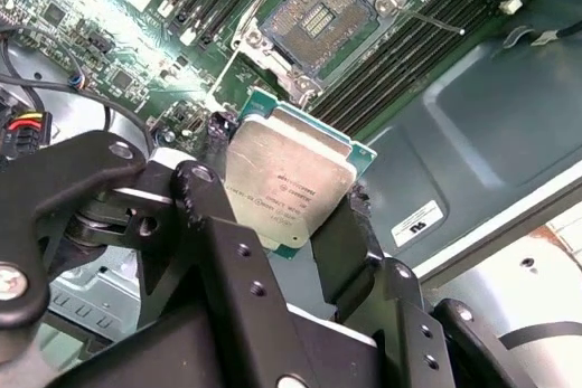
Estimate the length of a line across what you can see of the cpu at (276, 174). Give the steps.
Physical size ≈ 4.2 cm
Edge pixels: (227, 147), (336, 207)
Size in pixels = sqrt((336 - 227)^2 + (207 - 147)^2) = 124 px
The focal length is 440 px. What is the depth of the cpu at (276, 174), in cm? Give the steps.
Depth = focal length * physical size / size in pixels = 440 * 4.2 / 124 = 14.9 cm
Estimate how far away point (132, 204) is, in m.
0.10
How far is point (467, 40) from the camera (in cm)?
29.4
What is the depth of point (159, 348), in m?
0.07
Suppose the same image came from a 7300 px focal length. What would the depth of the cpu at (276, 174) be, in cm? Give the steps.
Depth = focal length * physical size / size in pixels = 7300 * 4.2 / 124 = 247.3 cm
